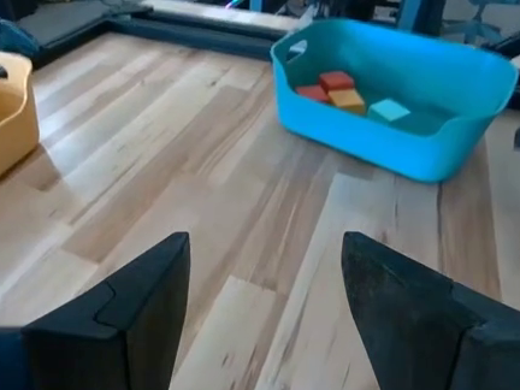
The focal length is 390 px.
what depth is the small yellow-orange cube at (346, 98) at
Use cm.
40.3 cm
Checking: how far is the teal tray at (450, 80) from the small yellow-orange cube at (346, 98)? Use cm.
11.2 cm
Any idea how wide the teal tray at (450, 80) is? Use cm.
19.6 cm
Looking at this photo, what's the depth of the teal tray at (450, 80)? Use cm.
40.4 cm
